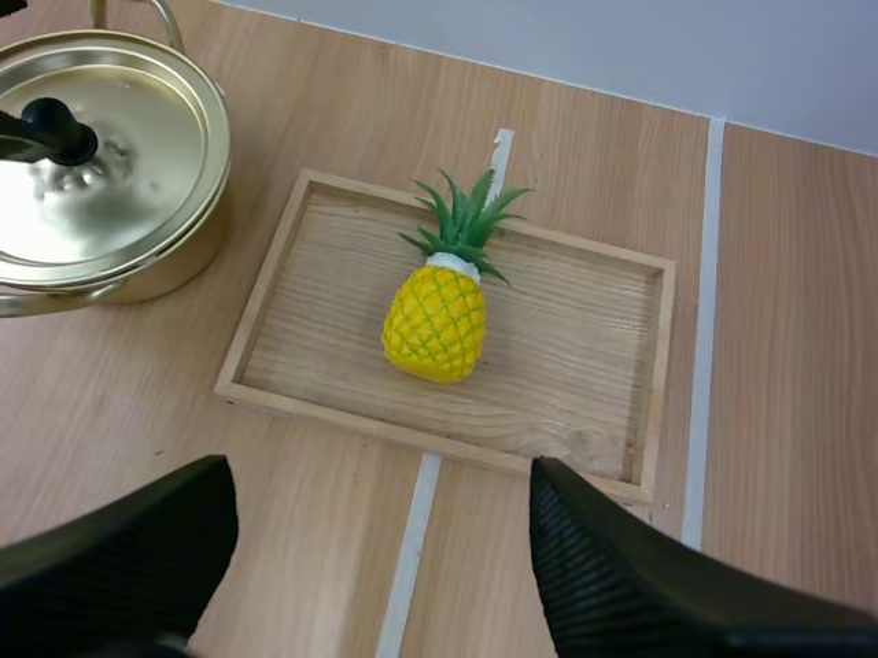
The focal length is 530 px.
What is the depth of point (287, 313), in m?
0.340
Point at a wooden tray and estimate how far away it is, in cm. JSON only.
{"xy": [565, 384], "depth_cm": 33.8}
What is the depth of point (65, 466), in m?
0.309
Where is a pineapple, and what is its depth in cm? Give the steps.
Position in the image: (434, 325)
Edges: (429, 379), (467, 195)
Size in pixels = sqrt((467 - 429)^2 + (379 - 195)^2) = 188 px
Physical size ≈ 11.0 cm
Depth = focal length * physical size / size in pixels = 530 * 11.0 / 188 = 31.0 cm
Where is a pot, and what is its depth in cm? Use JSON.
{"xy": [117, 150], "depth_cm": 29.3}
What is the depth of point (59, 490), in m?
0.305
